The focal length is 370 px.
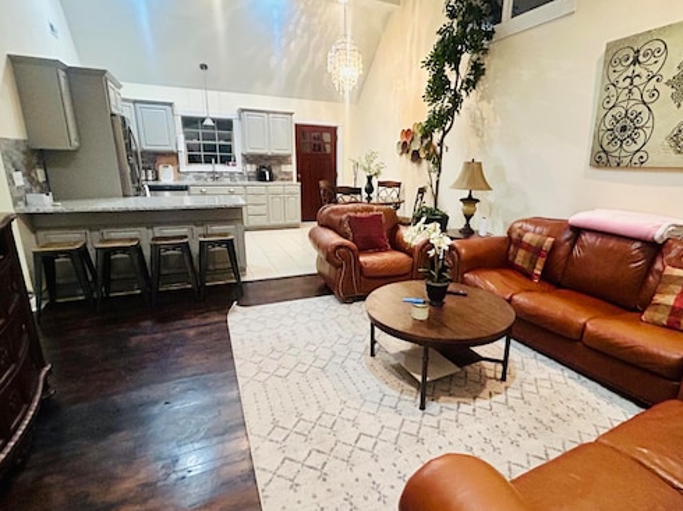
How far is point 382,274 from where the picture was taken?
3.60 meters

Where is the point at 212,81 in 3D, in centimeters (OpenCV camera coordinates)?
(-225, -311, 688)

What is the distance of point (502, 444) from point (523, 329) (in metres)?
1.13

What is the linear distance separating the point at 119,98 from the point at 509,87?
4.63 m

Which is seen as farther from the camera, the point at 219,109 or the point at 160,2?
the point at 219,109

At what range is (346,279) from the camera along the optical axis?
3549mm

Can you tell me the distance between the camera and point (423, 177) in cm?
553

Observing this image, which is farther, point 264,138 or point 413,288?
point 264,138

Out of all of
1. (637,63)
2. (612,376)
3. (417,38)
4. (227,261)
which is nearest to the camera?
(612,376)

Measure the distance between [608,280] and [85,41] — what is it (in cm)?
741

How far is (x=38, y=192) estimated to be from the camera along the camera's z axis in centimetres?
399

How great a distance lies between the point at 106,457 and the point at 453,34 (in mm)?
4680

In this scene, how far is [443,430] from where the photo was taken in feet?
6.27

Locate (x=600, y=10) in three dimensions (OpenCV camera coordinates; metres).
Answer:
(2.09, -1.98, 2.78)

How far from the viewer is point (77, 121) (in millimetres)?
4249

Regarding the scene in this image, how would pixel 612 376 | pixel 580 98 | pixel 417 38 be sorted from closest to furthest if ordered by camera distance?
pixel 612 376, pixel 580 98, pixel 417 38

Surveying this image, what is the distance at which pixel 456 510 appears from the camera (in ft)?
2.68

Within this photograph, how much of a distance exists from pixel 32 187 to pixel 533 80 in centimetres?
498

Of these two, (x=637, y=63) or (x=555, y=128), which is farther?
(x=555, y=128)

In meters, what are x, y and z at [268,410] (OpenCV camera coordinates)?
(-0.40, 0.88, 2.14)

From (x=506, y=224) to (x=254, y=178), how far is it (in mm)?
5300

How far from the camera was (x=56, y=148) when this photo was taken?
3998 mm

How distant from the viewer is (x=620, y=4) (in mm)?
2630
